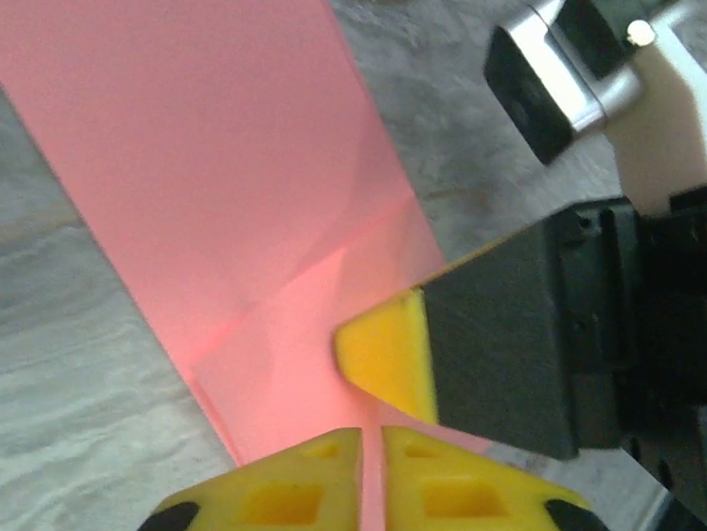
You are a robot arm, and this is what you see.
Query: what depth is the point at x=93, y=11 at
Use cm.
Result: 12.2 centimetres
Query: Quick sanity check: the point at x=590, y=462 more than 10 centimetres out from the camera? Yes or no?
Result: Yes
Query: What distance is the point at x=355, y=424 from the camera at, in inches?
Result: 6.1 inches
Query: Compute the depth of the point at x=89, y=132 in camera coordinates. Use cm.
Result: 12.0 centimetres
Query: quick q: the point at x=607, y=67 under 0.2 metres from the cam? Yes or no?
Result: Yes
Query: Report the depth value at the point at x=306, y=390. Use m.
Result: 0.147 metres
